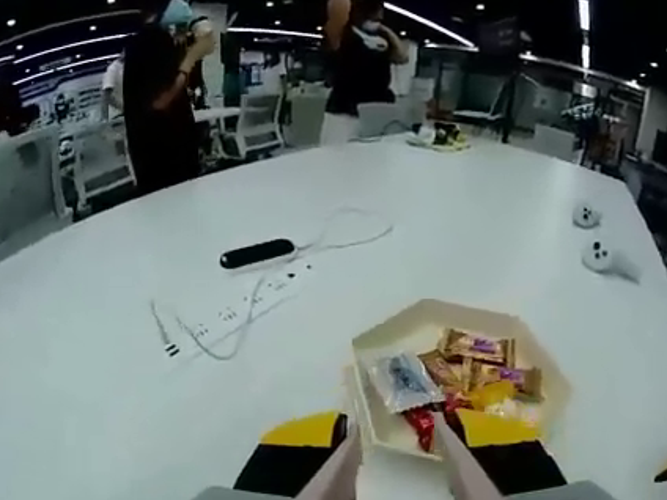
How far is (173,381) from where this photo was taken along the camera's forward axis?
29.4 centimetres

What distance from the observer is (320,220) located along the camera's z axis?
0.630 metres

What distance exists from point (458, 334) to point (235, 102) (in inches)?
153.93

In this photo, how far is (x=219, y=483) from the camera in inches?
8.08

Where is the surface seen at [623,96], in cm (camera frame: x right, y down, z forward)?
(449.2, -258.0, 338.0)

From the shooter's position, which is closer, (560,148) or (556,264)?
(556,264)

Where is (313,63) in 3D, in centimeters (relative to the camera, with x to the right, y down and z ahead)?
(-41.9, -294.3, 471.6)

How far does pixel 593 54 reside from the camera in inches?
133.64

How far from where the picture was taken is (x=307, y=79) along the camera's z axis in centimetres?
474.4

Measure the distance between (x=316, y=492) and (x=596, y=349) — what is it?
41.7cm

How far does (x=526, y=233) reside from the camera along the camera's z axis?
0.596 metres

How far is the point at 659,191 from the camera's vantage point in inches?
66.46

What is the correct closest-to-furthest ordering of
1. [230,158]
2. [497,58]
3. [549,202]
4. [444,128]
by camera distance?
[549,202], [444,128], [497,58], [230,158]

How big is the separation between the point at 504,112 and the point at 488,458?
2165 millimetres

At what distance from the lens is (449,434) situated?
0.264 feet

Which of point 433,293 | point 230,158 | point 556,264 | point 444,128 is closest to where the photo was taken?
point 433,293

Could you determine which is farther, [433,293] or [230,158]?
[230,158]

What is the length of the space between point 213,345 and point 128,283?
21.3 centimetres

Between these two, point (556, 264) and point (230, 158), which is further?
point (230, 158)

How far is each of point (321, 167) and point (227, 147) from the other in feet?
7.227

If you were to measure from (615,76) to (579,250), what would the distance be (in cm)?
559.8

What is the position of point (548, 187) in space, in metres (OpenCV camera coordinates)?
(0.691, -0.211, 0.910)

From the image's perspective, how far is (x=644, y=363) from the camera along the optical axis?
0.873 feet
